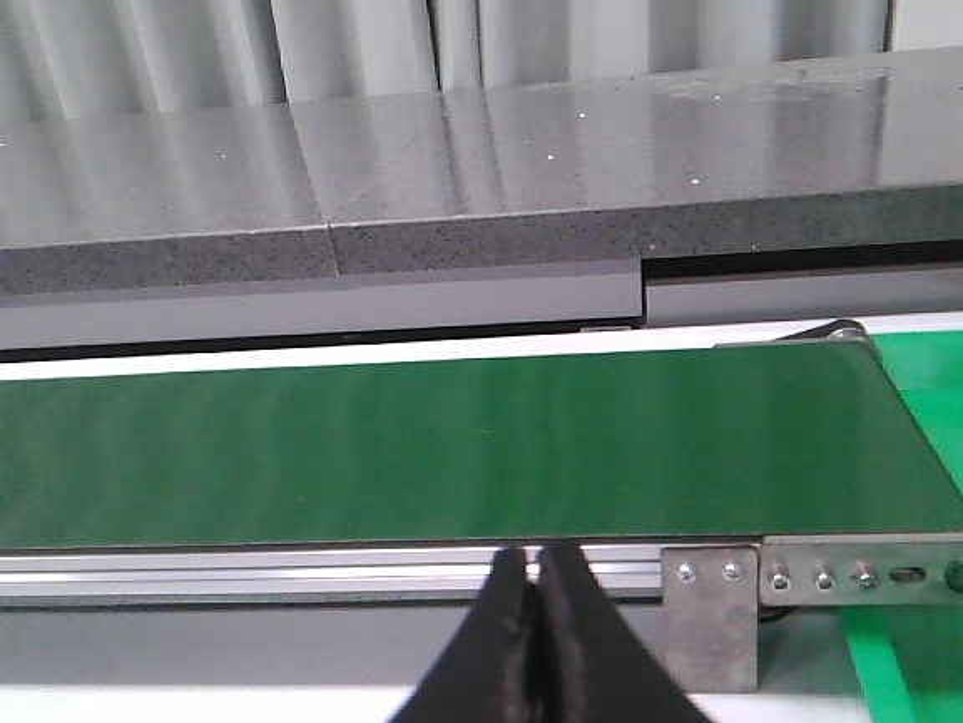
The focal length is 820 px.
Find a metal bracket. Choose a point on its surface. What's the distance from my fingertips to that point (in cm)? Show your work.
Where the fingertips would meet: pixel (550, 608), depth ≈ 11.7 cm
Metal bracket: pixel (711, 610), depth ≈ 30.0 cm
Forward = object depth − fingertip depth = 30.0 − 11.7 = 18.3 cm
Right of the fingertips ≈ 6.3 cm
Down from the fingertips ≈ 5.1 cm
Distance = √(forward² + right² + down²) = √(18.3² + 6.3² + 5.1²) = 20.0 cm
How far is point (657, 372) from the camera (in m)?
0.40
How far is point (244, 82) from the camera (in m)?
1.18
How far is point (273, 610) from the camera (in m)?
0.36
